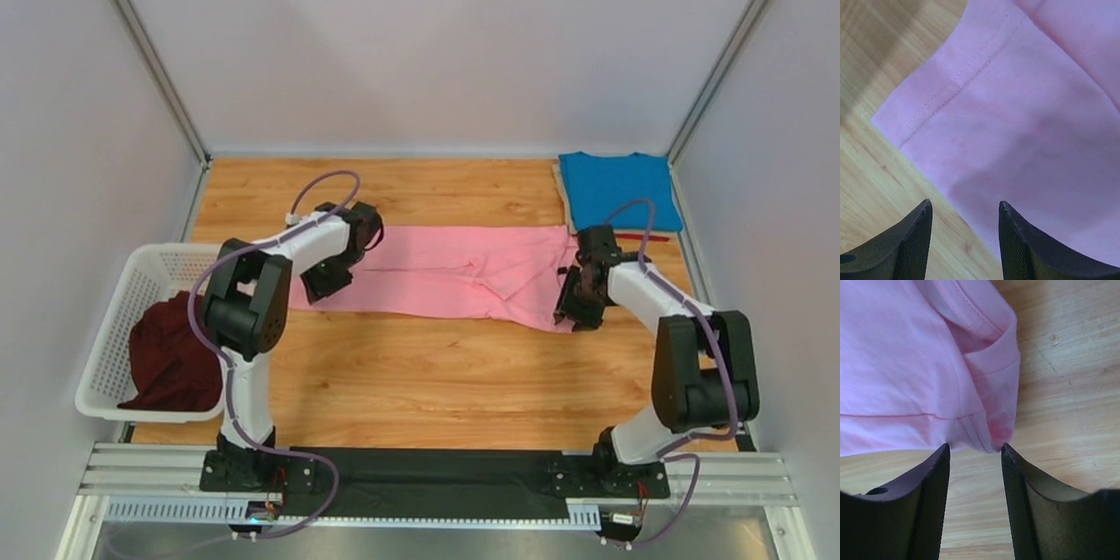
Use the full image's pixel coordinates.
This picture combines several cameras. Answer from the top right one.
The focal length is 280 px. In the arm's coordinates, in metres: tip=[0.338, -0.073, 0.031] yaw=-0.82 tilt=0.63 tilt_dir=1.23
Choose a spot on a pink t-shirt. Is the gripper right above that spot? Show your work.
Pink t-shirt: pixel (1054, 120)
Going straight down, the gripper lands at: (976, 196)
Error right in the image ≈ 0.041 m
Error up in the image ≈ 0.048 m
Image right, in the arm's axes = (cos(yaw), sin(yaw)) = (cos(-0.82), sin(-0.82)) = (0.682, -0.731)
Image up, in the arm's axes = (-sin(yaw), cos(yaw)) = (0.731, 0.682)
Move = error right × image right + error up × image up = 0.041 × (0.682, -0.731) + 0.048 × (0.731, 0.682) = (0.063, 0.003) m
New position = tip + move = (0.338, -0.073) + (0.063, 0.003) = (0.401, -0.070) m
Distance to move = √(0.063² + 0.003²) = 0.063 m
Lined up (within 0.02 m)? 0.063 ≥ 0.02, so no
